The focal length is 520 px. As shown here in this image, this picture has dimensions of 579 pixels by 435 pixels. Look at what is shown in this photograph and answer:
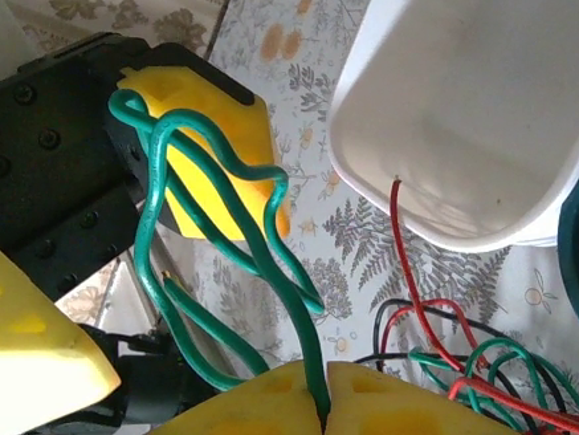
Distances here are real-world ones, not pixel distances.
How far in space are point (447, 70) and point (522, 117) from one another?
6.5cm

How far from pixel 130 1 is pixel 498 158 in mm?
540

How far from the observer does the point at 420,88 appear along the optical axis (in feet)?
1.028

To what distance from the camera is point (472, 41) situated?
298 millimetres

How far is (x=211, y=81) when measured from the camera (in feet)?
0.489

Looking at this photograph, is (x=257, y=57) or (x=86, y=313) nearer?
(x=257, y=57)

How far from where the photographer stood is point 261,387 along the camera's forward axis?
82 mm

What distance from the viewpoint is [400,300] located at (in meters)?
0.313

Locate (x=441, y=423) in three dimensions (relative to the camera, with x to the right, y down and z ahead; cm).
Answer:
(2.0, 2.7, 6.9)

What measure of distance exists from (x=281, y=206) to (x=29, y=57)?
9.5 centimetres

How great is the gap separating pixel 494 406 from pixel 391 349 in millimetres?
82

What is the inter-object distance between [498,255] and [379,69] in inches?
4.95

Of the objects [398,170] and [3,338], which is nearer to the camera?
[3,338]

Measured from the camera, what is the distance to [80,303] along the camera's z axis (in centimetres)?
78.7

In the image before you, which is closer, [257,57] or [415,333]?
[415,333]

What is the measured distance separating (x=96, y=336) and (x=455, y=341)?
32.5 centimetres

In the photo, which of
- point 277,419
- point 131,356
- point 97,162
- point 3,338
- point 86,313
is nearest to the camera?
point 277,419

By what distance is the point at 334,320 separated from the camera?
363 mm

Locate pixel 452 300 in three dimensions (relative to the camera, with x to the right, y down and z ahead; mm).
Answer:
(85, 43, 267)

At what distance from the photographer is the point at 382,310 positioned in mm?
315

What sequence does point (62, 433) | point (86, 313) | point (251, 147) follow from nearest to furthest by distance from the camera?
point (251, 147) < point (62, 433) < point (86, 313)

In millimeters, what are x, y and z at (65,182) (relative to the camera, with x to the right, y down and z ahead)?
(-70, -11, 165)

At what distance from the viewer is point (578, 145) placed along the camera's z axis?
169 mm
